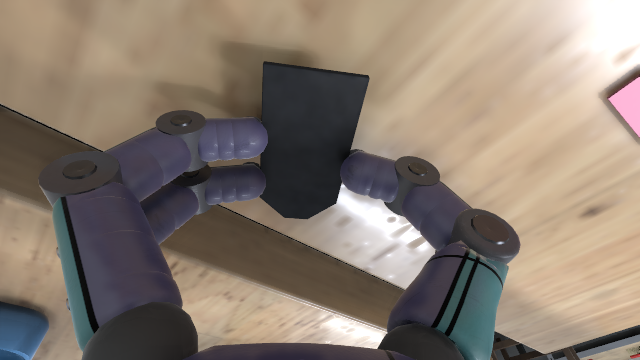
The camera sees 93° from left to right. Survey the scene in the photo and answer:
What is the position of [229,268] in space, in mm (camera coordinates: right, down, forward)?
(-45, 44, 152)

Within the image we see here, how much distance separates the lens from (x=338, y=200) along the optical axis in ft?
0.39

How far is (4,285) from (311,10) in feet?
0.63

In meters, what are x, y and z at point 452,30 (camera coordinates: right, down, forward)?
(0.034, -0.038, 0.078)

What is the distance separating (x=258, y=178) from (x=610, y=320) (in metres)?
0.26

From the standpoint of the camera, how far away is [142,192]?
2.33 inches

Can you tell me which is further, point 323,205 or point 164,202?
point 323,205

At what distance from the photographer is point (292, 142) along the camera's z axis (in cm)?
8.3

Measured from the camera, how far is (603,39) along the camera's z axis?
0.08m

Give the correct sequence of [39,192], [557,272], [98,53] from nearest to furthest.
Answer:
[98,53] < [39,192] < [557,272]

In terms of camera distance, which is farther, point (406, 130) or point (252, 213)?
point (252, 213)

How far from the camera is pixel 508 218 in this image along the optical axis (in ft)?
0.42

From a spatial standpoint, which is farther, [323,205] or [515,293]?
[515,293]

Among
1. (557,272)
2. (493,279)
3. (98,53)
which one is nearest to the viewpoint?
(493,279)

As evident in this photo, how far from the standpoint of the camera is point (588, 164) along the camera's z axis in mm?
111

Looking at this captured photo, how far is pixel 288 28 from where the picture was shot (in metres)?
0.08

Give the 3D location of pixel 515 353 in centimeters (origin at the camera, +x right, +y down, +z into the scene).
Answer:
(167.1, 148.3, 260.1)

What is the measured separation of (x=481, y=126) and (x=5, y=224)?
181mm

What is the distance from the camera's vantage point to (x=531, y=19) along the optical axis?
7.7 cm

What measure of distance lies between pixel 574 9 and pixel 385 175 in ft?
0.20

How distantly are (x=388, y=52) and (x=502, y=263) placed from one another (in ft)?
0.19

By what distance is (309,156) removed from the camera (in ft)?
0.28

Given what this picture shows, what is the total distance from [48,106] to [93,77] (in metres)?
0.02
